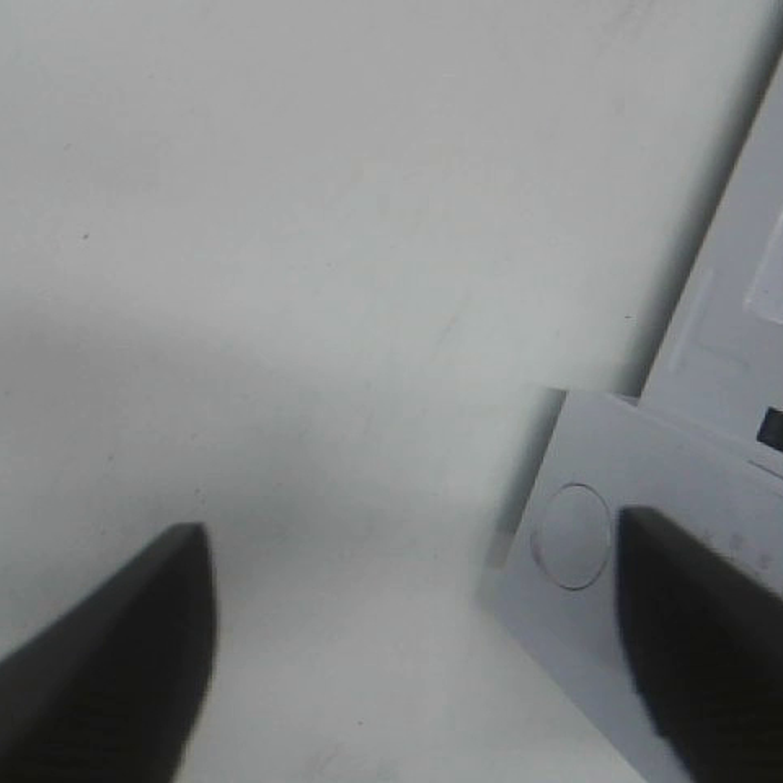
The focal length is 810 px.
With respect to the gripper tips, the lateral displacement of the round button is six centimetres right.
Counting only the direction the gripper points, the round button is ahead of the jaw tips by fourteen centimetres.
